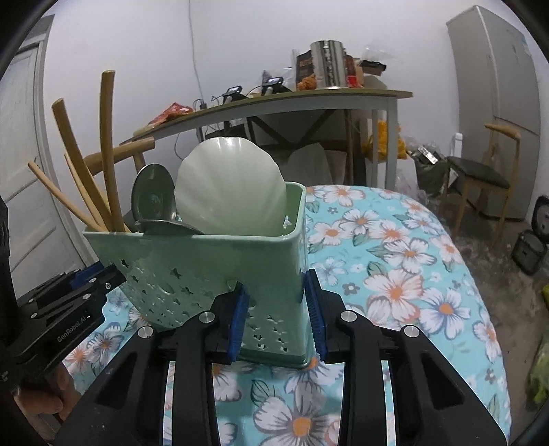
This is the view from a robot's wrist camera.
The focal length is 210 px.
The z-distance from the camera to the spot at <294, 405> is 124 millimetres.
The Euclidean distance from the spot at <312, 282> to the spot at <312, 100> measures 524 millimetres.
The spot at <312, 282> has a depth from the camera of 107 millimetres.
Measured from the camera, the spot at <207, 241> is 96 millimetres away.
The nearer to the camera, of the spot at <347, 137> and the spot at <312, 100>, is the spot at <312, 100>.
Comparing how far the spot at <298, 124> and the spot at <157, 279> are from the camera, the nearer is the spot at <157, 279>.
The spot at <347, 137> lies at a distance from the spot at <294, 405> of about 1436 millimetres.
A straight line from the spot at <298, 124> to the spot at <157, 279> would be 1555 millimetres long.
